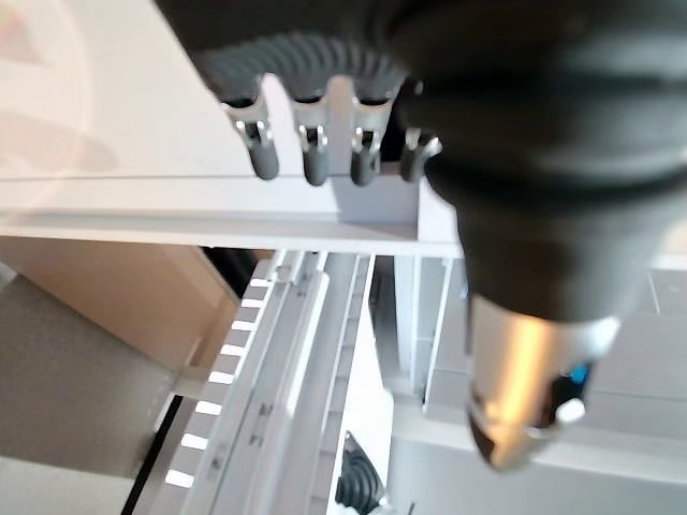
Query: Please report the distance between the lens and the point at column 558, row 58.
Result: 4.3 centimeters
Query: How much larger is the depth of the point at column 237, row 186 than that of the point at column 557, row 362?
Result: 25.8 centimeters
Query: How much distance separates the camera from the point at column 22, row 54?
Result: 26.6 centimeters
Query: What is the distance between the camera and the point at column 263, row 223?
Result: 35.2 centimeters
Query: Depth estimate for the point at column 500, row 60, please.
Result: 4.7 centimeters
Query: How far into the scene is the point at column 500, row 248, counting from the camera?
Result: 6.4 centimeters
